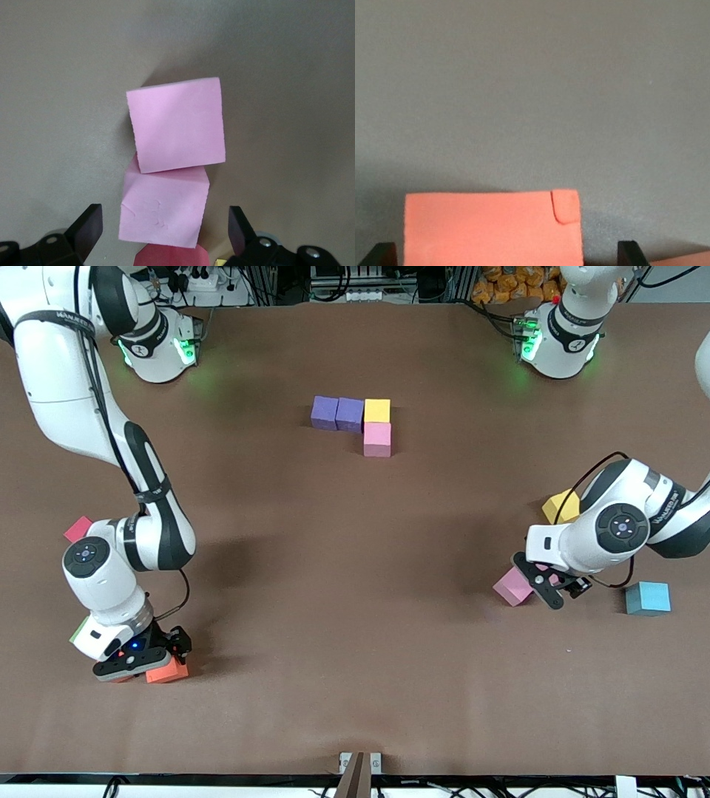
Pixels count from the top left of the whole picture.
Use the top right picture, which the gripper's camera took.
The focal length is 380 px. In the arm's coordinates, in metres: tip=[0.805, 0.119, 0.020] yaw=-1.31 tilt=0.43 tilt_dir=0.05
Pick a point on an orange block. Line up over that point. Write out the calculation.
Orange block: at (494, 265)
Where the gripper would land: (507, 247)
Offset right in the image ≈ -0.006 m
Offset up in the image ≈ -0.004 m
Image right, in the arm's axes = (cos(yaw), sin(yaw)) = (cos(-1.31), sin(-1.31)) = (0.258, -0.966)
Image up, in the arm's axes = (-sin(yaw), cos(yaw)) = (0.966, 0.258)
Move = offset right × image right + offset up × image up = -0.006 × (0.258, -0.966) + (-0.004) × (0.966, 0.258) = (-0.005, 0.005) m
Goal = tip + move = (0.805, 0.119) + (-0.005, 0.005) = (0.800, 0.124) m
Length of the move = √((-0.005)² + 0.005²) = 0.007 m
Lined up before the move (within 0.02 m)? 0.007 < 0.02, so yes
